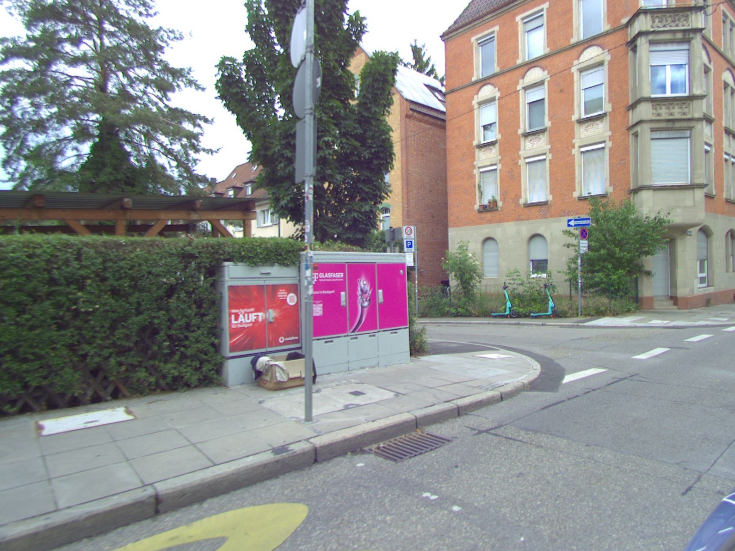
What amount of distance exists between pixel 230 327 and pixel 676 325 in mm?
12838

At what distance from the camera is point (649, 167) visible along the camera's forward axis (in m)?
17.0

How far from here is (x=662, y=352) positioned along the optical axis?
8704 mm

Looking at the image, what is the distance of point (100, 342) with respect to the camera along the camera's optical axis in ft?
16.9

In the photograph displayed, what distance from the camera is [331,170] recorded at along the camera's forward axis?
28.7ft

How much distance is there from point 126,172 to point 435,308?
1734cm

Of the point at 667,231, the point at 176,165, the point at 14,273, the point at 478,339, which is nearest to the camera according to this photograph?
the point at 14,273

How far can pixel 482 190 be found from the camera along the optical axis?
75.9ft

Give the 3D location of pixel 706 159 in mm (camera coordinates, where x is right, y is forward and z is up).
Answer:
(12480, 16814, 4098)

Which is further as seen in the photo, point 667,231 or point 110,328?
point 667,231

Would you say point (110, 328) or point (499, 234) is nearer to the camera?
point (110, 328)

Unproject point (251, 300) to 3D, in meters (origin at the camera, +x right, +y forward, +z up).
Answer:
(-1.53, 6.08, -0.32)

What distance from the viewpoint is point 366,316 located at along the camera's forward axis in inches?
281

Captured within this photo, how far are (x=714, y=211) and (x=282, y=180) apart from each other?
63.5 feet

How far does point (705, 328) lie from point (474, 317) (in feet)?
24.5

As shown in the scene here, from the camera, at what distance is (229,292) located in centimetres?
589

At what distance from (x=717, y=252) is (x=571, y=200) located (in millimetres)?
6448

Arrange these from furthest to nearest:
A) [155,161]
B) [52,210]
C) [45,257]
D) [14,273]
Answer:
[155,161] > [52,210] > [45,257] > [14,273]

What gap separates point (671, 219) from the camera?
55.9ft

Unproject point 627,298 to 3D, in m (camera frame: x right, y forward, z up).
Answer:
(9.35, 16.48, -0.80)

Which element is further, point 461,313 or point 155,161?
point 155,161

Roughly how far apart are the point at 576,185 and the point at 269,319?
682 inches

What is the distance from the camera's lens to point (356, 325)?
7006 millimetres
